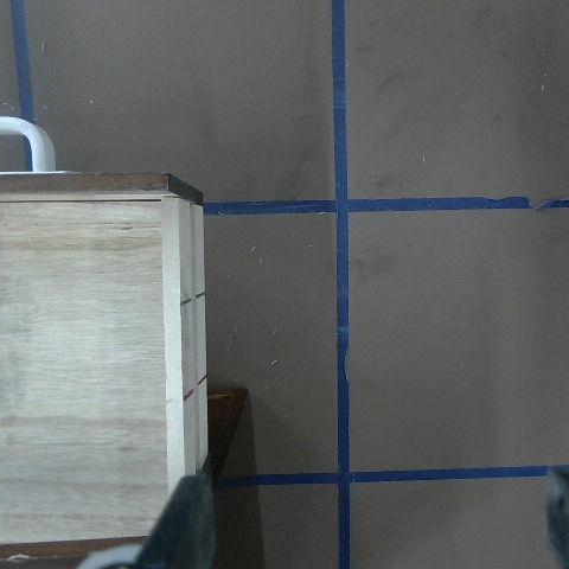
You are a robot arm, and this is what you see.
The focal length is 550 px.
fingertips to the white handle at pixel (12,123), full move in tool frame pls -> left by 10.5 inches; up by 6.1 inches; forward by 11.1 inches
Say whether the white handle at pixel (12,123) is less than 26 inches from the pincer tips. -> yes
